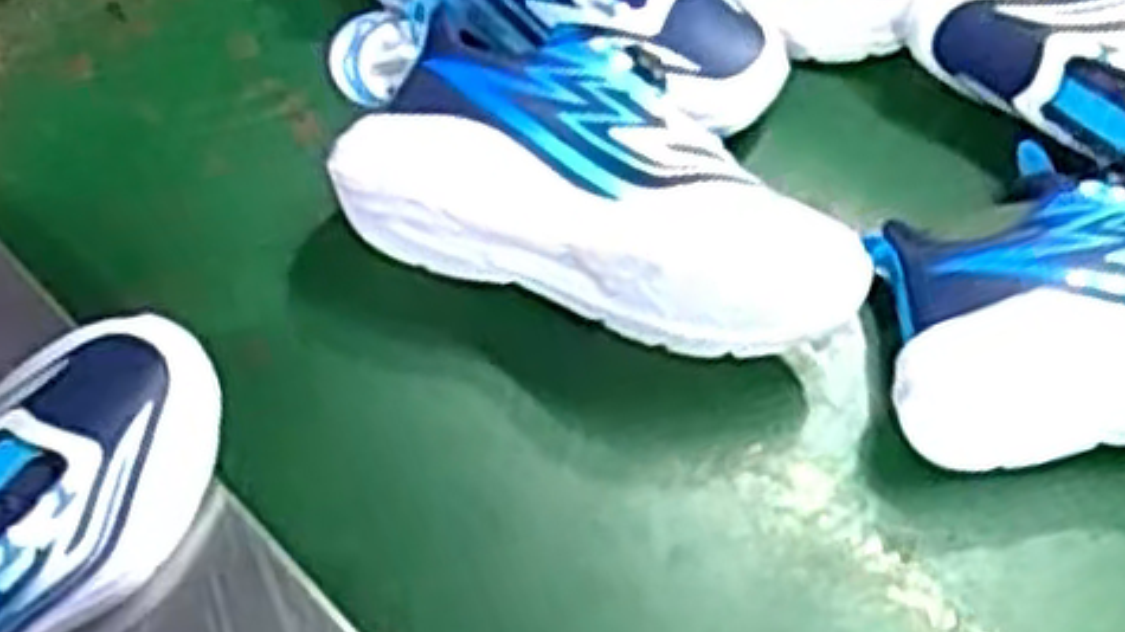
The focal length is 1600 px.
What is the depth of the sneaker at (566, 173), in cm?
71.1
